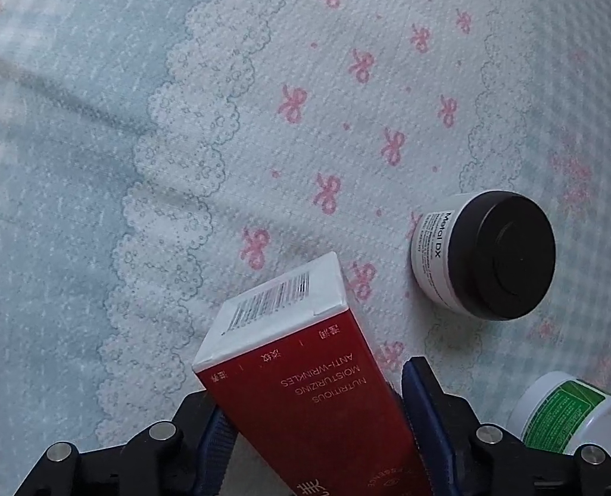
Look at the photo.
Q: From where this photo was taken, how far away is the spot at pixel (549, 346) (cm)?
A: It's about 19.1 cm away.
Q: please estimate depth for the spot at pixel (366, 41)
(in cm)
A: I'd say 15.1 cm.
Q: I'm trying to tell which is farther from the camera, the spot at pixel (558, 249) or the spot at pixel (156, 334).
A: That would be the spot at pixel (558, 249).
Q: How far is the spot at pixel (200, 198) to the spot at pixel (310, 459) (cm)?
A: I get 10.1 cm.
